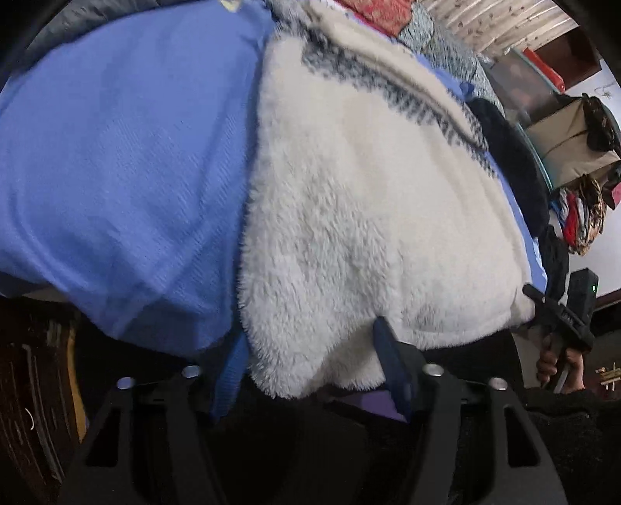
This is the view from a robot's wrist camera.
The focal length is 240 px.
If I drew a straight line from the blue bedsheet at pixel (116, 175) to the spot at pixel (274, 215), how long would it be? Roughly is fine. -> 73 millimeters
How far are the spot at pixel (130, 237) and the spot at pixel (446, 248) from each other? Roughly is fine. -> 182 millimeters
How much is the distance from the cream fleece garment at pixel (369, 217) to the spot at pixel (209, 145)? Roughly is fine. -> 79 millimeters
